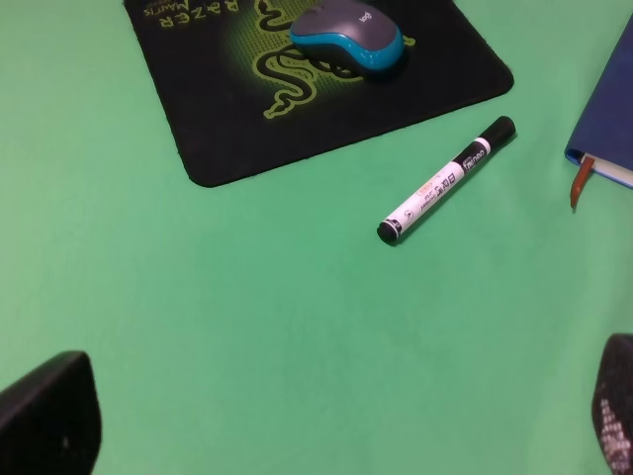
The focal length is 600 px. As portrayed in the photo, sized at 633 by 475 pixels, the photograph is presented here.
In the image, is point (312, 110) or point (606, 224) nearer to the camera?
point (606, 224)

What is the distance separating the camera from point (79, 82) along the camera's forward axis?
49.8 cm

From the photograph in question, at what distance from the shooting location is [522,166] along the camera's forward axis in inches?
17.89

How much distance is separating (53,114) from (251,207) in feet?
0.601

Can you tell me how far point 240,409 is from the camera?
1.162 ft

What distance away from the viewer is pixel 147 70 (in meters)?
0.505

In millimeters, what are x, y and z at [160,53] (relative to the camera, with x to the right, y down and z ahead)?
(-132, -153, 515)

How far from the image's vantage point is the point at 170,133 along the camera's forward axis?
46.9cm

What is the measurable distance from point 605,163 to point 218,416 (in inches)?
12.84

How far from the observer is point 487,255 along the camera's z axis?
41.2 cm

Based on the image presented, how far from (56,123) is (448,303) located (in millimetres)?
327

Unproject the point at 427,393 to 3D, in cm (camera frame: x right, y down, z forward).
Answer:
(6.7, 9.5, 36.1)

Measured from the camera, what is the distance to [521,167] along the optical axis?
17.89 inches

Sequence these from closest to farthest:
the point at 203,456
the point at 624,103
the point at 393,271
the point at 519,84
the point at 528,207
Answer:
the point at 203,456
the point at 393,271
the point at 528,207
the point at 624,103
the point at 519,84

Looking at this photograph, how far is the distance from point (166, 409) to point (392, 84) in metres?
0.307

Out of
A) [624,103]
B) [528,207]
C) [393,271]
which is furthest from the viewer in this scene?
[624,103]

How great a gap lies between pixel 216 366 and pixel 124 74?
0.890ft

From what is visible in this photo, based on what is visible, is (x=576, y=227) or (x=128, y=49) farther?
(x=128, y=49)

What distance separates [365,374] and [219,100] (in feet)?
0.826

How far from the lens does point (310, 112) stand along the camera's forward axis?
0.480 metres

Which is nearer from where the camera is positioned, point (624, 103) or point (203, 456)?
point (203, 456)

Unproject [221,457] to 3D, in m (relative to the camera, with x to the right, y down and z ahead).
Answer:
(-0.053, 0.125, 0.340)

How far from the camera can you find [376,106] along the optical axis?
1.592 ft
